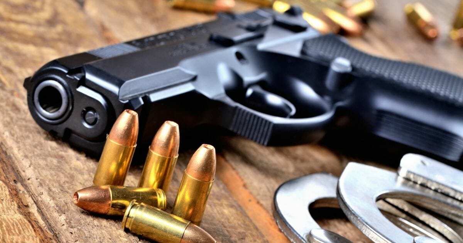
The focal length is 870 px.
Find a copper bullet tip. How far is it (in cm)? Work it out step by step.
Location: (94, 199)
Edges: (73, 198), (110, 200)
Apparent size = sqrt((110 - 73)^2 + (200 - 198)^2) = 37 px
Real size: about 1.2 cm
Distance = focal length * real size / apparent size = 870 * 1.2 / 37 = 28.2 cm
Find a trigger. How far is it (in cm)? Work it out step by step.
Location: (268, 102)
Edges: (245, 93), (294, 113)
Apparent size = sqrt((294 - 245)^2 + (113 - 93)^2) = 53 px
Real size: about 2.2 cm
Distance = focal length * real size / apparent size = 870 * 2.2 / 53 = 36.1 cm
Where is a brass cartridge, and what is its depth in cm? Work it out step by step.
Location: (117, 198)
Edges: (73, 199), (165, 196)
Apparent size = sqrt((165 - 73)^2 + (199 - 196)^2) = 92 px
Real size: about 2.9 cm
Distance = focal length * real size / apparent size = 870 * 2.9 / 92 = 27.4 cm
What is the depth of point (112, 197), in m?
0.274
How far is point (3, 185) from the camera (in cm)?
27.5
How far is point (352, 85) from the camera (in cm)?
35.8
